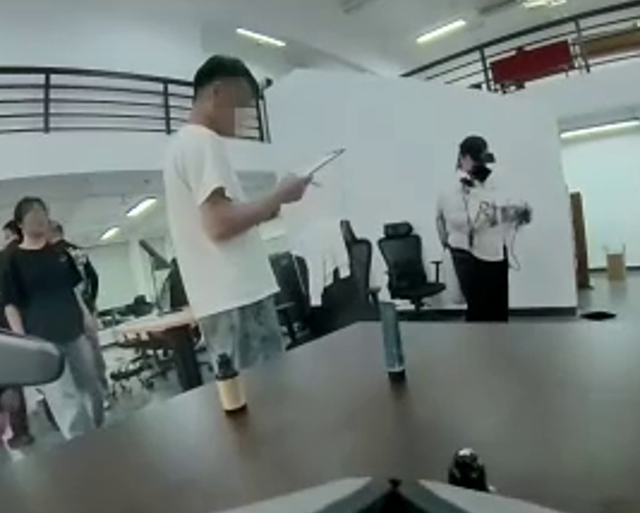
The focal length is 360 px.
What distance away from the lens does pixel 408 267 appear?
3.77 meters

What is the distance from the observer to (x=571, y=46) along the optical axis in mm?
3799

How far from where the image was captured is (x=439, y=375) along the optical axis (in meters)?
0.44

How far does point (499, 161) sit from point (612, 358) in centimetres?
337.9

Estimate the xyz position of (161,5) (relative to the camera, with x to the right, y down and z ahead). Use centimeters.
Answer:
(-239.8, -362.5, 483.9)

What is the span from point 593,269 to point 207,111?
17.904ft

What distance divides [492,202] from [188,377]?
2104 millimetres

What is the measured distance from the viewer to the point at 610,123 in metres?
4.05

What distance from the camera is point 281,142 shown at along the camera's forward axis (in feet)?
16.78

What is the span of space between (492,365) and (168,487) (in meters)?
0.41

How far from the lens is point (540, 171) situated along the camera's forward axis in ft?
9.88

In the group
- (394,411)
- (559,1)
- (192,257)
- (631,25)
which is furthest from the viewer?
(559,1)

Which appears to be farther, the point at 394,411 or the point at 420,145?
the point at 420,145

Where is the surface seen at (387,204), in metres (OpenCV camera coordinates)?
(0.747, -0.596, 4.088)

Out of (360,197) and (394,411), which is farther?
(360,197)

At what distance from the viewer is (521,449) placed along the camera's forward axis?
0.24 meters

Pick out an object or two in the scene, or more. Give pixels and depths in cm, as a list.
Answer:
- small amber bottle [231,387]: 45.4 cm
- tall dark bottle [391,339]: 45.5 cm
- small black-capped bottle [466,468]: 14.7 cm

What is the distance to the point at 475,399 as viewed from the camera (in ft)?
1.15
